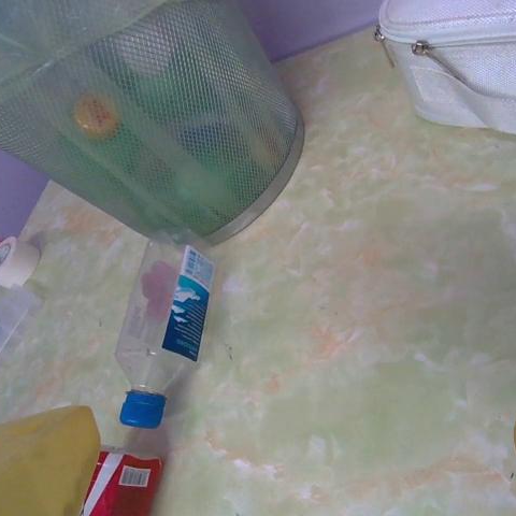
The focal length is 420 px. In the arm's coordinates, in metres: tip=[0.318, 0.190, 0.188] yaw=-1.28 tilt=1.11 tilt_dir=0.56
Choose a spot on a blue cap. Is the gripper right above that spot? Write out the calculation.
Blue cap: at (142, 407)
Where the gripper would land: (468, 491)
Error right in the image ~ -0.209 m
Error up in the image ~ 0.065 m
Image right, in the arm's axes = (cos(yaw), sin(yaw)) = (cos(-1.28), sin(-1.28)) = (0.287, -0.958)
Image up, in the arm's axes = (-sin(yaw), cos(yaw)) = (0.958, 0.287)
Move = error right * image right + error up * image up = -0.209 * (0.287, -0.958) + 0.065 * (0.958, 0.287) = (0.002, 0.219) m
New position = tip + move = (0.318, 0.190) + (0.002, 0.219) = (0.320, 0.409) m
Length of the move = sqrt(0.002**2 + 0.219**2) = 0.219 m
Lined up (within 0.02 m)? 0.219 >= 0.02, so no
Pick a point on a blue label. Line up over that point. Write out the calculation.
Blue label: at (183, 332)
Where the gripper would land: (468, 491)
Error right in the image ~ -0.181 m
Error up in the image ~ 0.119 m
Image right, in the arm's axes = (cos(yaw), sin(yaw)) = (cos(-1.28), sin(-1.28)) = (0.287, -0.958)
Image up, in the arm's axes = (-sin(yaw), cos(yaw)) = (0.958, 0.287)
Move = error right * image right + error up * image up = -0.181 * (0.287, -0.958) + 0.119 * (0.958, 0.287) = (0.062, 0.208) m
New position = tip + move = (0.318, 0.190) + (0.062, 0.208) = (0.380, 0.398) m
Length of the move = sqrt(0.062**2 + 0.208**2) = 0.217 m
Lined up already (within 0.02 m)? 0.217 >= 0.02, so no
